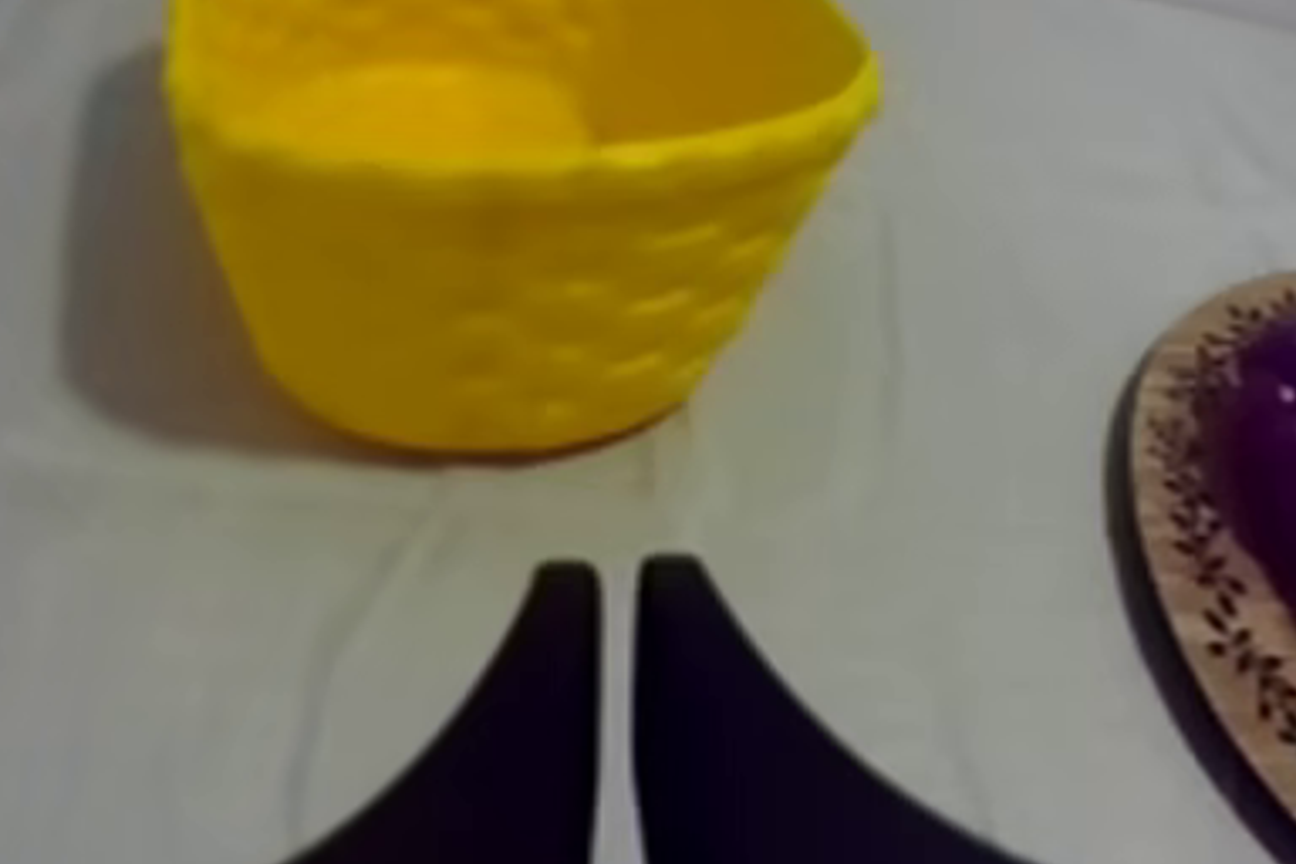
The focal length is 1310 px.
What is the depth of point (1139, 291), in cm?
49.2
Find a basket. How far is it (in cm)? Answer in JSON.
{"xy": [514, 268], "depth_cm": 31.5}
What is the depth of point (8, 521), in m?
0.33
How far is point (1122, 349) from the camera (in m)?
0.46
